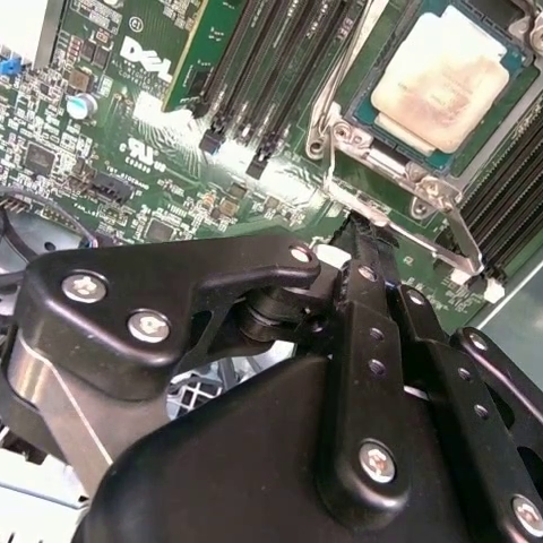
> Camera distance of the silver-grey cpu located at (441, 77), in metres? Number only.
0.170
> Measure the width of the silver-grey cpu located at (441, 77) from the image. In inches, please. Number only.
1.7
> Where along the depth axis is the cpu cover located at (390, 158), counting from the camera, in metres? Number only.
0.190
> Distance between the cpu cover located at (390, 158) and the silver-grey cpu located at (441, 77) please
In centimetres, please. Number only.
3.7
